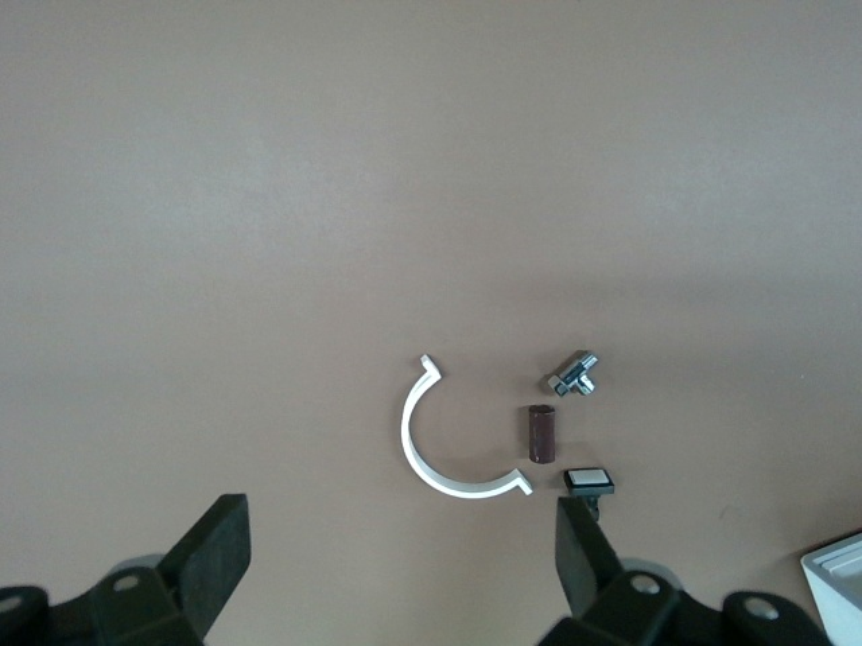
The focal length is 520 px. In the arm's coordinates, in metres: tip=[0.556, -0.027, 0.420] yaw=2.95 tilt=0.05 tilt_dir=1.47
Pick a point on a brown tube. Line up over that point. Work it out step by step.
Brown tube: pixel (543, 451)
Spot straight below the gripper: (424, 331)
Gap right in the picture ≈ 0.129 m
Gap up in the picture ≈ -0.136 m
Picture right, in the arm's axes = (cos(yaw), sin(yaw)) = (cos(2.95), sin(2.95)) = (-0.982, 0.190)
Picture up, in the arm's axes = (-sin(yaw), cos(yaw)) = (-0.190, -0.982)
Move = gap right × picture right + gap up × picture up = 0.129 × (-0.982, 0.190) + (-0.136) × (-0.190, -0.982) = (-0.101, 0.158) m
Goal = tip + move = (0.556, -0.027) + (-0.101, 0.158) = (0.455, 0.131) m
Length of the move = √((-0.101)² + 0.158²) = 0.188 m
Lined up to begin with (within 0.02 m)? 0.188 ≥ 0.02, so no
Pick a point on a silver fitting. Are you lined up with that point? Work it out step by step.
Silver fitting: pixel (573, 377)
Spot straight below the gripper: (424, 331)
Gap right in the picture ≈ 0.163 m
Gap up in the picture ≈ -0.053 m
Picture right, in the arm's axes = (cos(yaw), sin(yaw)) = (cos(2.95), sin(2.95)) = (-0.982, 0.190)
Picture up, in the arm's axes = (-sin(yaw), cos(yaw)) = (-0.190, -0.982)
Move = gap right × picture right + gap up × picture up = 0.163 × (-0.982, 0.190) + (-0.053) × (-0.190, -0.982) = (-0.150, 0.083) m
Goal = tip + move = (0.556, -0.027) + (-0.150, 0.083) = (0.406, 0.056) m
Length of the move = √((-0.150)² + 0.083²) = 0.171 m
Lined up (within 0.02 m)? 0.171 ≥ 0.02, so no
